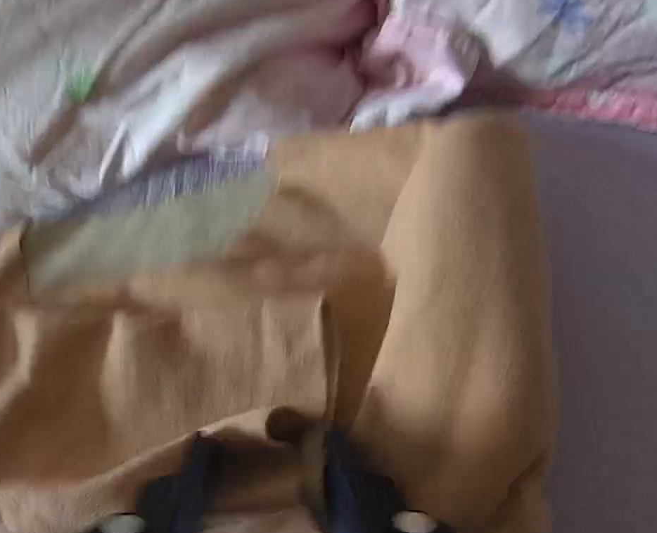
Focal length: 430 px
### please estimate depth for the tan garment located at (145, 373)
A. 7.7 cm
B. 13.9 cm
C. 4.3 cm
B.

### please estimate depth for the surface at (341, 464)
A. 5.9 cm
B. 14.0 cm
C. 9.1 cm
C.

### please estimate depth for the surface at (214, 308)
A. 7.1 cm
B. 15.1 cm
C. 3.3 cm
B.

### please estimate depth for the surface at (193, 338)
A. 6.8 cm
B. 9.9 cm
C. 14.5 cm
C.

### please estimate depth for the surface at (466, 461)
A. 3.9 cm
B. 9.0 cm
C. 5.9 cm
B.

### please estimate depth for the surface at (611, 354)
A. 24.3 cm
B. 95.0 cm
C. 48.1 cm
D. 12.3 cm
D.

